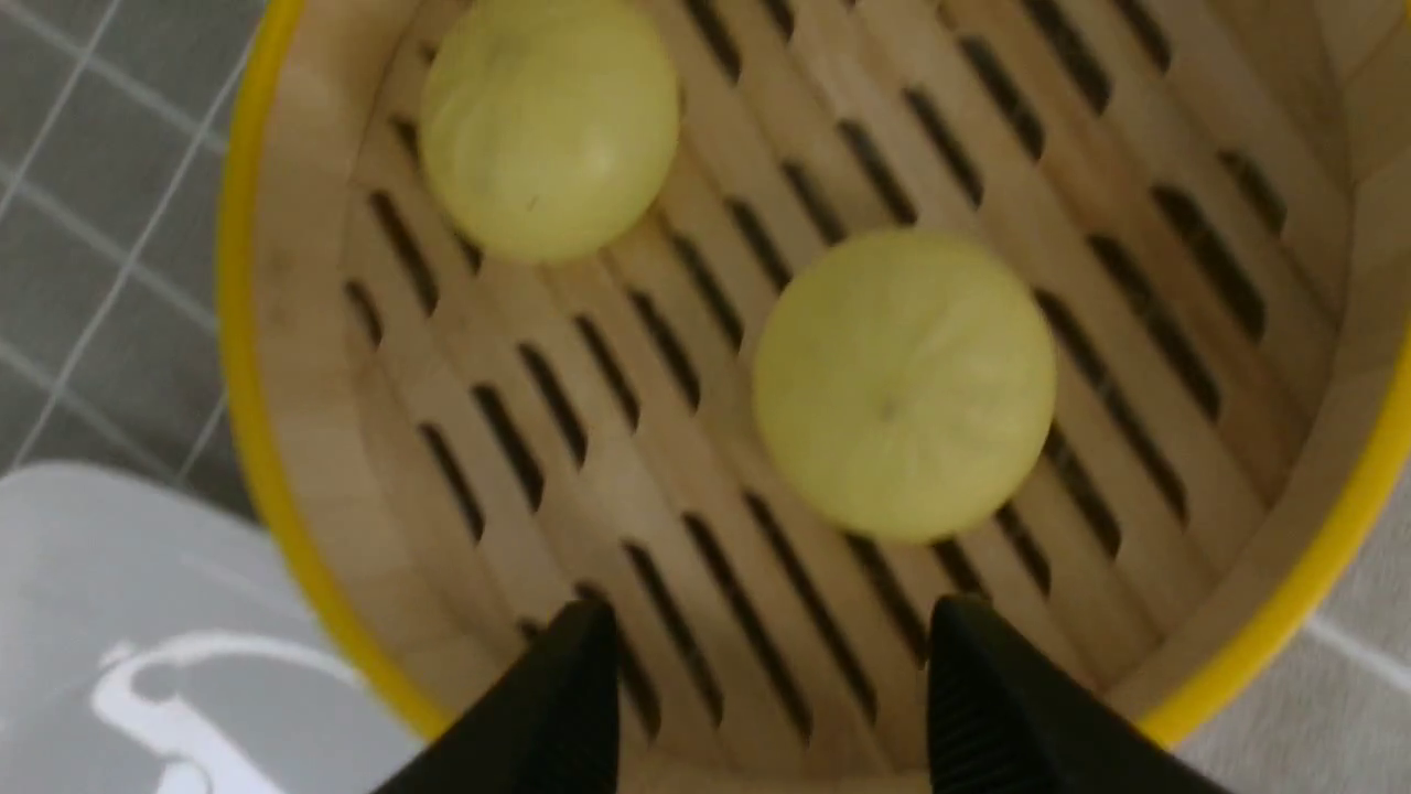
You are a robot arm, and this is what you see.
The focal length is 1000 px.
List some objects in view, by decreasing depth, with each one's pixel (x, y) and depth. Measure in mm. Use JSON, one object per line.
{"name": "yellow round basket", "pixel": [449, 446], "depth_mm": 231}
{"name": "pale yellow disc", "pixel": [550, 128], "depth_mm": 195}

